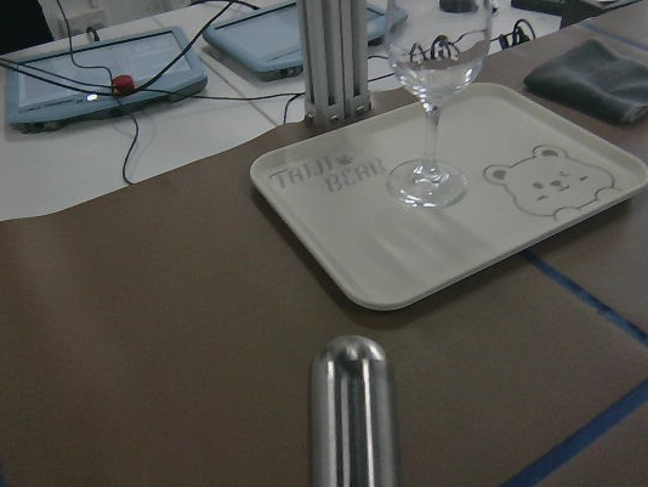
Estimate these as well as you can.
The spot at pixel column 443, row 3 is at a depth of 392 millimetres.
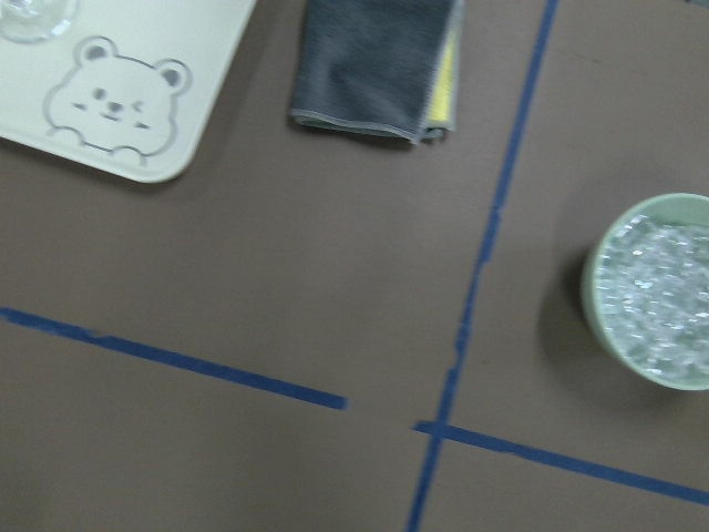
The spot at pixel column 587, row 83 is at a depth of 422 millimetres.
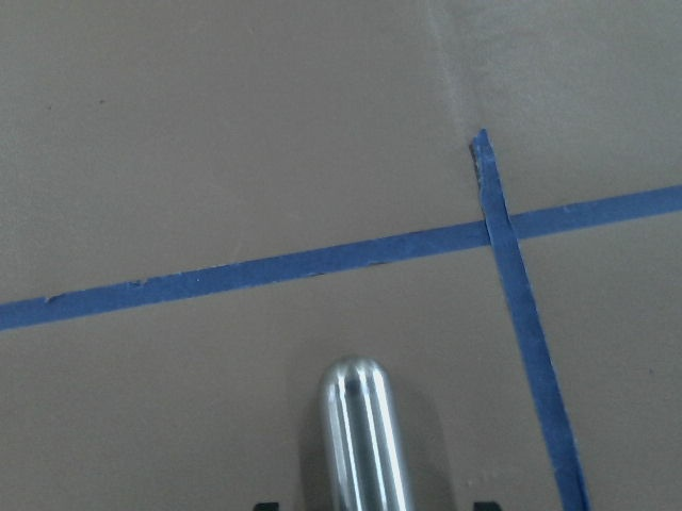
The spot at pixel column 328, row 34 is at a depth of 209 millimetres.
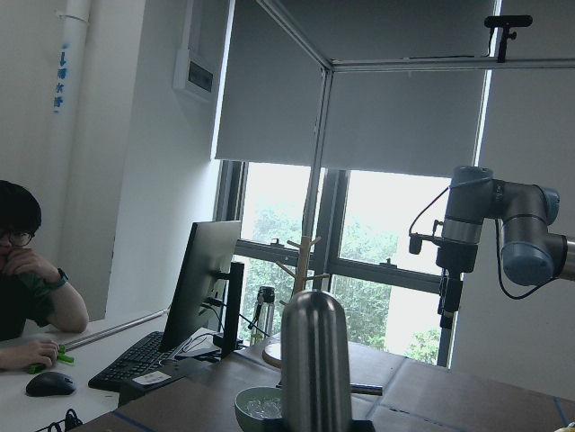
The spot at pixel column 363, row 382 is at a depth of 1074 millimetres.
